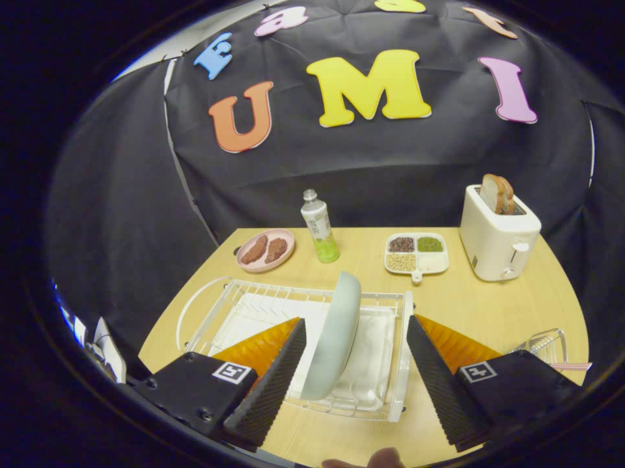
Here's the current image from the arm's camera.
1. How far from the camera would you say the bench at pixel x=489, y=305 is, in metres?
The bench at pixel x=489, y=305 sits about 0.281 metres away.
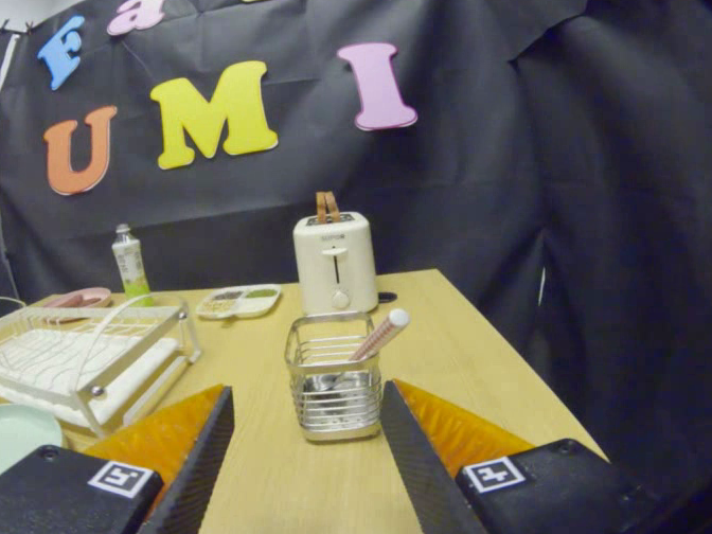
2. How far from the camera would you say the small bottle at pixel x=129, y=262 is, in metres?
The small bottle at pixel x=129, y=262 sits about 0.588 metres away.
